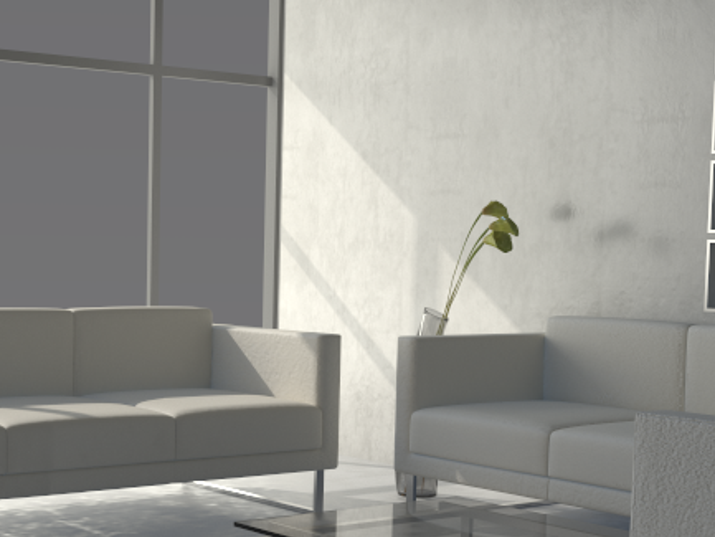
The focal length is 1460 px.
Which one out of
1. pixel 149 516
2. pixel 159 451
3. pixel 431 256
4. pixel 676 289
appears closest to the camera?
pixel 159 451

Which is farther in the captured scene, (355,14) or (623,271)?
(355,14)

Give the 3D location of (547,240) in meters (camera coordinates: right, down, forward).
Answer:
(0.67, -0.10, 5.38)

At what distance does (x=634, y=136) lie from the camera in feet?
16.8

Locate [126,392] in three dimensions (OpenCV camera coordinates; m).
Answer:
(-0.77, 0.41, 4.82)

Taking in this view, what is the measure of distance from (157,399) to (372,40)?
6.93 feet

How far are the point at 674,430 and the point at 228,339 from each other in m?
2.77

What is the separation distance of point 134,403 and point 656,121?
197 centimetres

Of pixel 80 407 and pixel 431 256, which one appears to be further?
pixel 431 256

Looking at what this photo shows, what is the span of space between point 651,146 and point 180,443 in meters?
1.89

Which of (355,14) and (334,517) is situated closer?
(334,517)

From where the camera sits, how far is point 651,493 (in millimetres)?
2526

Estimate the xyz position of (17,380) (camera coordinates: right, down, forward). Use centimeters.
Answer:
(-110, 36, 464)

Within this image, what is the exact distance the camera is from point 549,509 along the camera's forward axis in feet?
16.5

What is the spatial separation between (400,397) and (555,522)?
1102mm

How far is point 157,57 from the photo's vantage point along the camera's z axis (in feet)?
23.9

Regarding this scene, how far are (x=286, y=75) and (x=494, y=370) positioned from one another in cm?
213

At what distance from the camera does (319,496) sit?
187 inches

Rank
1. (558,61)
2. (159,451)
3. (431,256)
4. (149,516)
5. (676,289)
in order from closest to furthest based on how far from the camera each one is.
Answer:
1. (159,451)
2. (149,516)
3. (676,289)
4. (558,61)
5. (431,256)

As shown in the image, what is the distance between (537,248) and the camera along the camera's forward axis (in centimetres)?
542

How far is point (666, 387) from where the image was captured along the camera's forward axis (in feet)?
15.4

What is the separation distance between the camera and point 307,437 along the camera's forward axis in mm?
4669

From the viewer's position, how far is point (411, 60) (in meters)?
5.92
